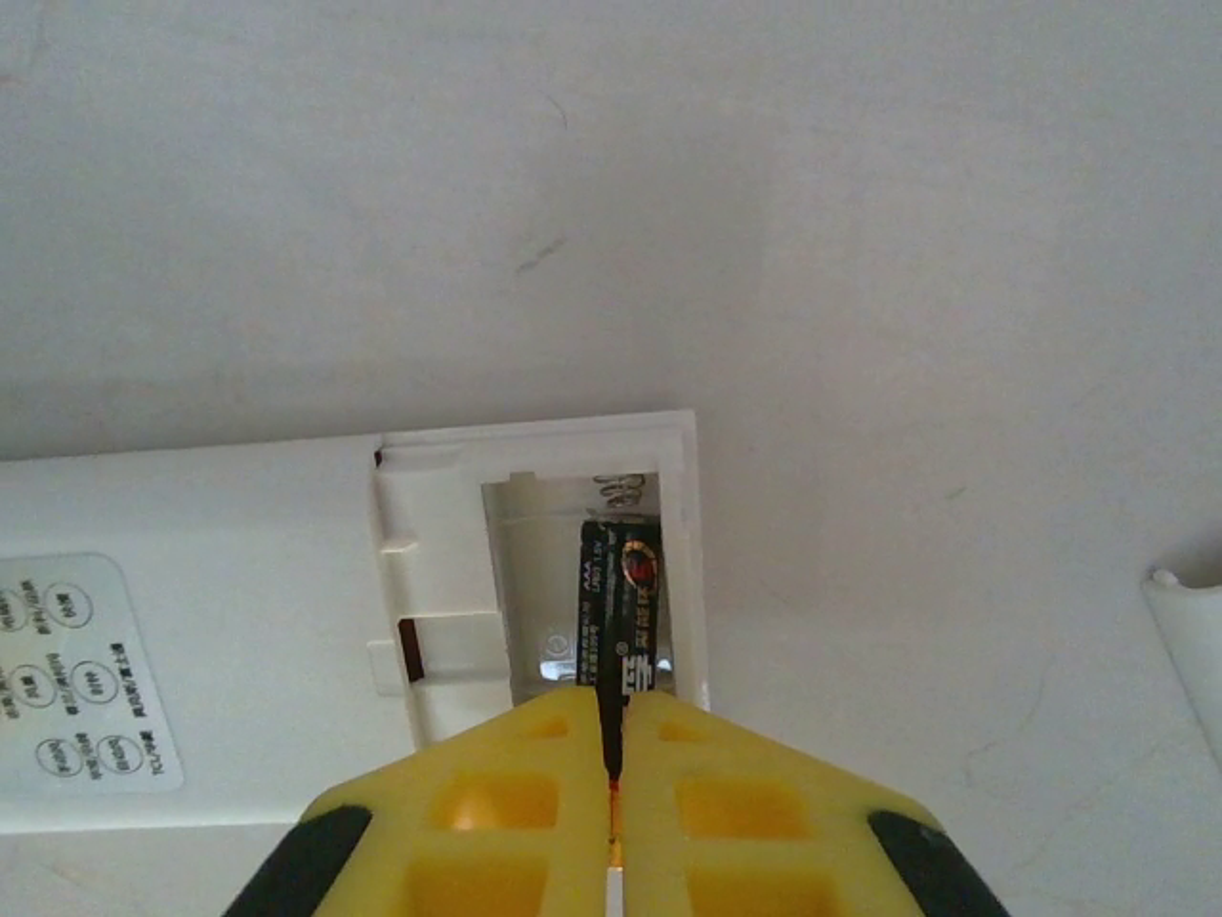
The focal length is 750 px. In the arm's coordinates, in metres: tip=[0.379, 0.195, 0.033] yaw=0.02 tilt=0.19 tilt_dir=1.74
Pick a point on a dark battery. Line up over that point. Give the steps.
Dark battery: at (621, 572)
Spot straight below the gripper: (619, 694)
Offset right in the image ≈ 0.000 m
Offset up in the image ≈ 0.016 m
Image right, in the arm's axes = (cos(yaw), sin(yaw)) = (cos(0.02), sin(0.02)) = (1.000, 0.020)
Image up, in the arm's axes = (-sin(yaw), cos(yaw)) = (-0.020, 1.000)
Move = offset right × image right + offset up × image up = 0.000 × (1.000, 0.020) + 0.016 × (-0.020, 1.000) = (0.000, 0.016) m
New position = tip + move = (0.379, 0.195) + (0.000, 0.016) = (0.379, 0.211) m
Length of the move = √(0.000² + 0.016²) = 0.016 m
Lined up to begin with (within 0.02 m)? 0.016 < 0.02, so yes
